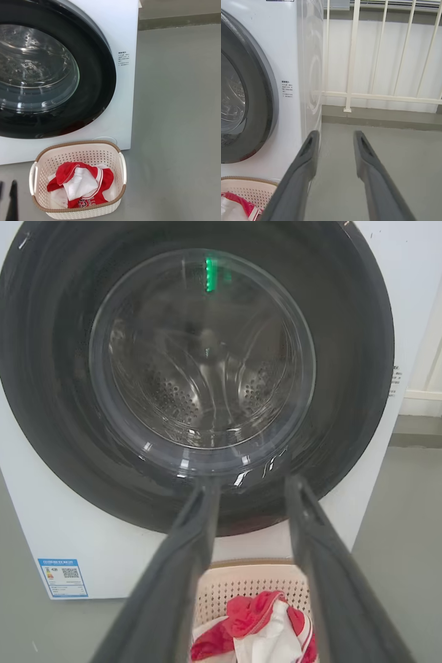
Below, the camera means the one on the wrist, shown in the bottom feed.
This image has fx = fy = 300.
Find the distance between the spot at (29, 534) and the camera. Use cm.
Somewhere near 52.7 cm.

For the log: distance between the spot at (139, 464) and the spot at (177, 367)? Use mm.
Looks like 156 mm.

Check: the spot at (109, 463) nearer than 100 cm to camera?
Yes.

